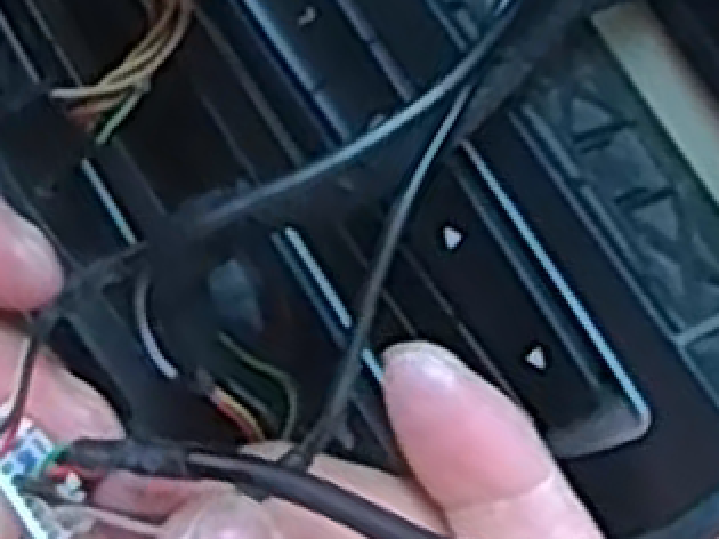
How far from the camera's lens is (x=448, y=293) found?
0.251 metres

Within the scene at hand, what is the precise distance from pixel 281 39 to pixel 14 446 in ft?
0.254

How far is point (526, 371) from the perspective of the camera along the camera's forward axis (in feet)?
0.808

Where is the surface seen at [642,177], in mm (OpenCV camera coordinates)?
(42, -14, 247)

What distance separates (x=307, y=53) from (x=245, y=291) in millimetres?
46

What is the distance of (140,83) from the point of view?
28.5cm

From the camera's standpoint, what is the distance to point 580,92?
25.0 centimetres

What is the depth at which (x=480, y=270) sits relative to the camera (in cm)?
24.9

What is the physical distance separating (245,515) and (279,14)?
0.084 metres

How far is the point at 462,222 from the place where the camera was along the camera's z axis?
249mm

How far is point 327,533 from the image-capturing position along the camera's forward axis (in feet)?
0.782

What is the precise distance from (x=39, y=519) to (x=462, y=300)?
0.070m

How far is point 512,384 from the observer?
0.248 m

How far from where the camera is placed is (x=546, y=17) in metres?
0.234

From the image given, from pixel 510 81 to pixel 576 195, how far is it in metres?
0.020

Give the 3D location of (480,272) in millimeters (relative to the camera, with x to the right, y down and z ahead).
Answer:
(18, 0, 249)

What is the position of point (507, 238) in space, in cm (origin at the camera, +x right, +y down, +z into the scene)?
(2.2, -0.5, 24.4)
